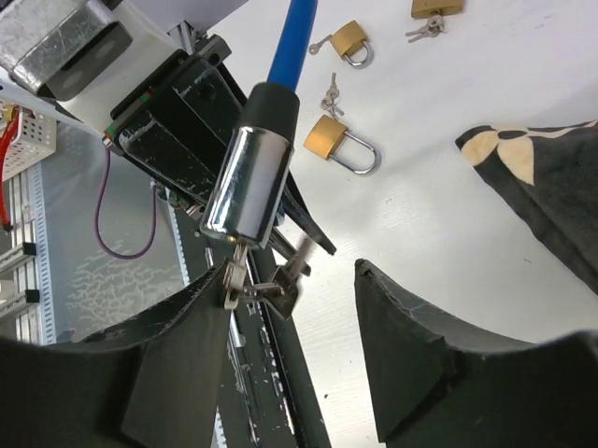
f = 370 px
**What is the distance between the camera and point (429, 119) (centimetres)?**
The camera is 49 cm from point (429, 119).

**Which is the more faraway one, point (476, 433) or point (536, 302)?**
Point (536, 302), I'd say.

**what is distance between point (476, 433) and point (339, 329)
(Unit: centimetres)**
45 cm

**Find the distance between point (264, 259) and the camera. (Unit: centimetres)**
I'd say 56 cm.

**what is distance of point (339, 329) to the camera
(Unit: centimetres)**
49 cm from the camera.

**how far away is point (273, 42) from the camera in this shot
(Unit: centimetres)**
It's roughly 63 cm from the lens.

